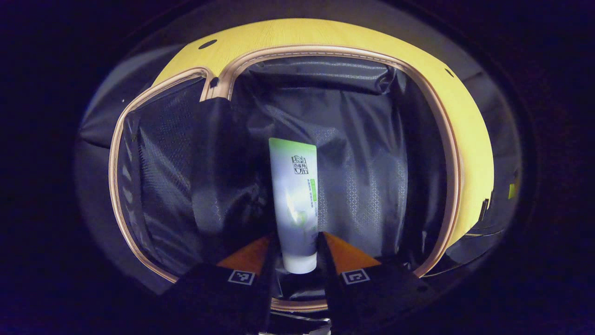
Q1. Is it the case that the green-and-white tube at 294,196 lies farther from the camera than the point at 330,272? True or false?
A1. true

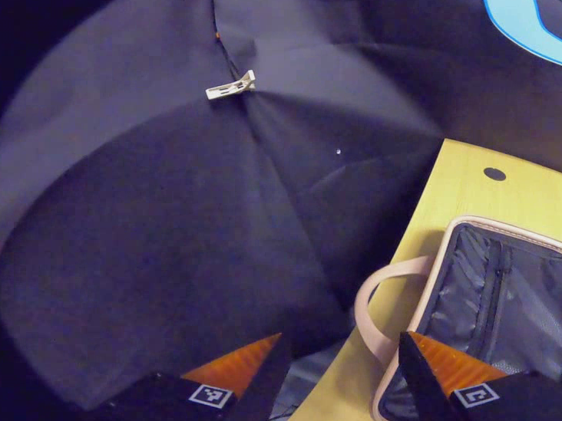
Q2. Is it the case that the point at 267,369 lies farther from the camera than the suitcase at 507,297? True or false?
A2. false

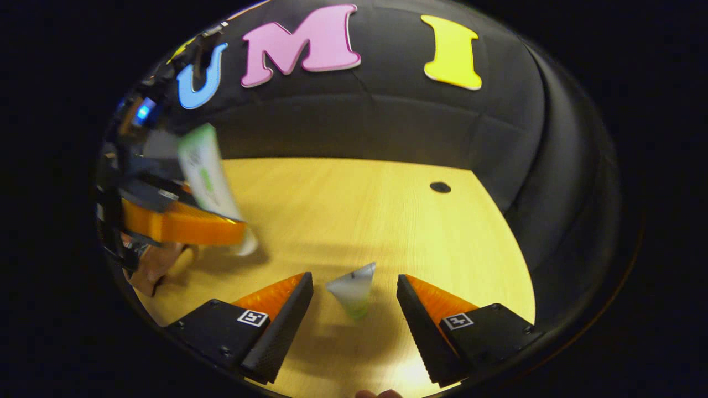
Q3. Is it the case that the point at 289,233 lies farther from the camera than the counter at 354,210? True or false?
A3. false

